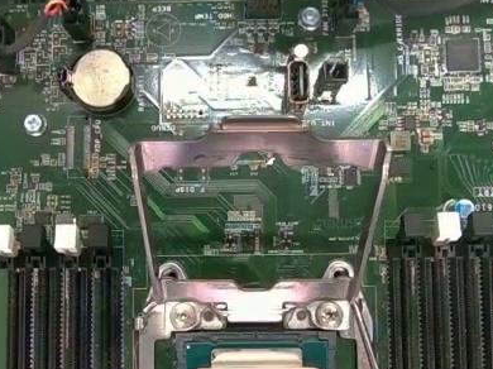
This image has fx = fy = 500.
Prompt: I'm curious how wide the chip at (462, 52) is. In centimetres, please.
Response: About 1.2 centimetres

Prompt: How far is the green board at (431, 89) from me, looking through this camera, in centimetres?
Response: About 17.0 centimetres

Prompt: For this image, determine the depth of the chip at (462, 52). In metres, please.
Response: About 0.170 metres

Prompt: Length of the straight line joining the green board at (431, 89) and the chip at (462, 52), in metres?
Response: About 0.017 metres

